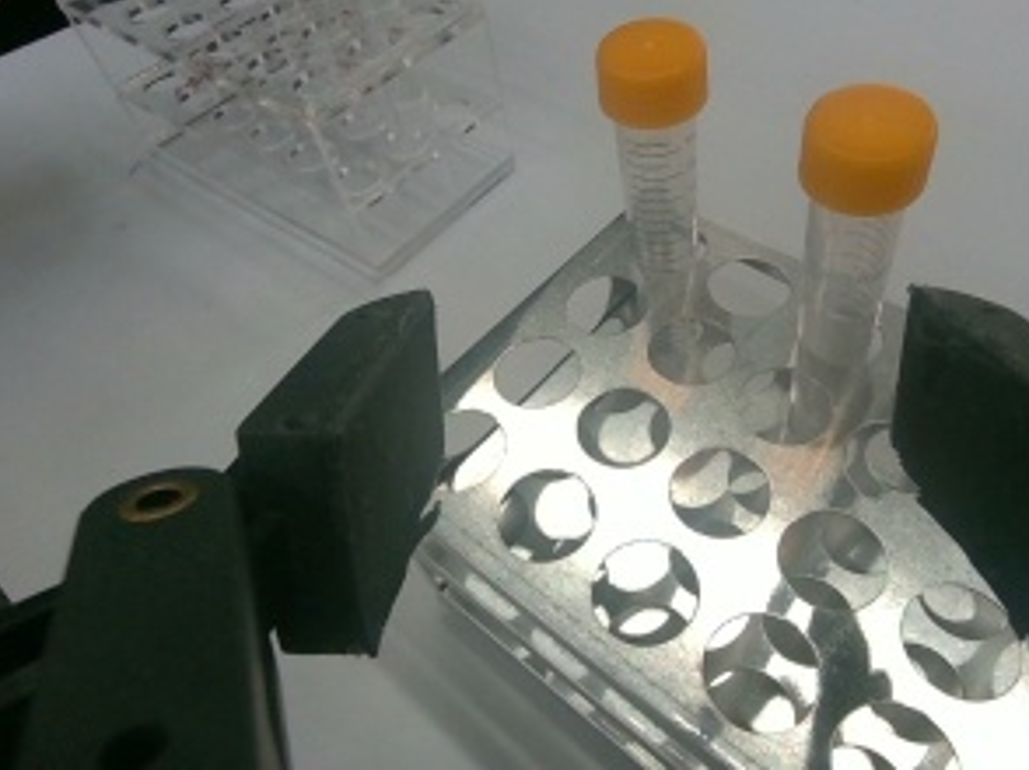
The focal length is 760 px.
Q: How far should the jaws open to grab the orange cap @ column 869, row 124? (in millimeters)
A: 19 mm
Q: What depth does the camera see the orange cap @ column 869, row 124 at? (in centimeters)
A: 12 cm
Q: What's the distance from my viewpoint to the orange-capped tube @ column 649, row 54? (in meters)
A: 0.14 m
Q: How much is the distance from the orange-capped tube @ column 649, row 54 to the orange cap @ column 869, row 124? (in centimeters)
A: 4 cm
